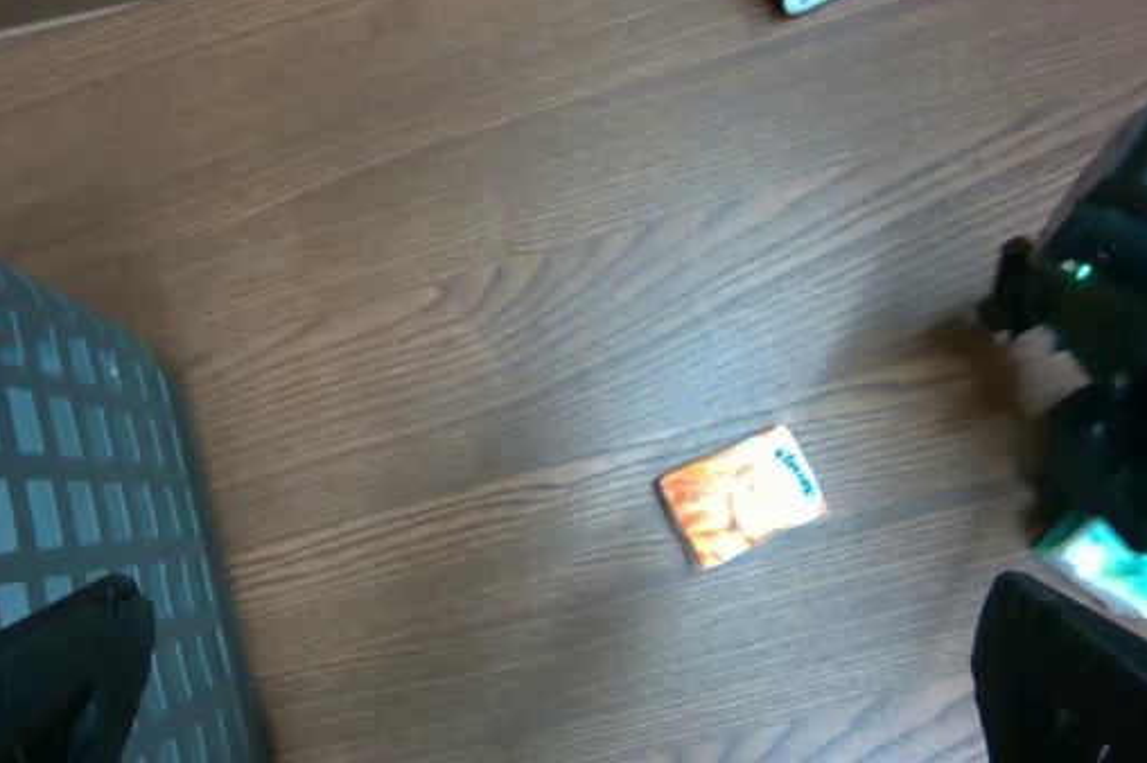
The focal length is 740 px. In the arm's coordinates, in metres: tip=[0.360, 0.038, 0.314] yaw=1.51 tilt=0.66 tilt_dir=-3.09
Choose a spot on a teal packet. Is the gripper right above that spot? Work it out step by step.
Teal packet: pixel (1136, 581)
Going straight down, the gripper lands at: (586, 532)
Error right in the picture ≈ 0.260 m
Error up in the picture ≈ -0.019 m
Picture right, in the arm's axes = (cos(yaw), sin(yaw)) = (cos(1.51), sin(1.51)) = (0.061, 0.998)
Picture up, in the arm's axes = (-sin(yaw), cos(yaw)) = (-0.998, 0.061)
Move = error right × picture right + error up × picture up = 0.260 × (0.061, 0.998) + (-0.019) × (-0.998, 0.061) = (0.035, 0.258) m
New position = tip + move = (0.360, 0.038) + (0.035, 0.258) = (0.395, 0.296) m
Distance to move = √(0.035² + 0.258²) = 0.260 m
Lined up (within 0.02 m)? 0.260 ≥ 0.02, so no
